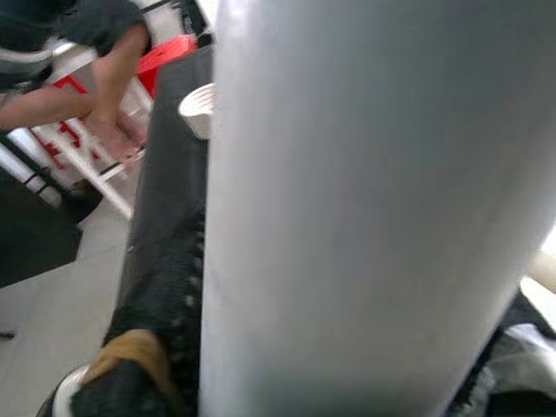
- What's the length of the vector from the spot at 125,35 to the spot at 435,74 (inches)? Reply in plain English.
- I get 40.4 inches.
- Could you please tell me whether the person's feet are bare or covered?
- Bare
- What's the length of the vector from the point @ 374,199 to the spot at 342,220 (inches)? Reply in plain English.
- Close to 0.2 inches.
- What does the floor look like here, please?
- Pale and smooth, like light grey tiles
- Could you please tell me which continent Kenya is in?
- Africa
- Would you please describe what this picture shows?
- A large, smooth grey surface fills much of a blurry, tilted indoor view, with a person's bare legs and feet, a white frame and something red at the upper left.
